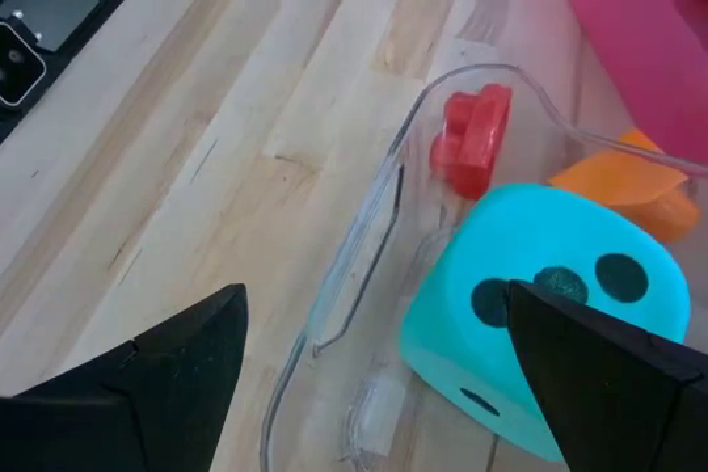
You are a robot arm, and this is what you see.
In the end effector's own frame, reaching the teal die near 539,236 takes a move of 58mm to the right, 2mm up and 46mm forward.
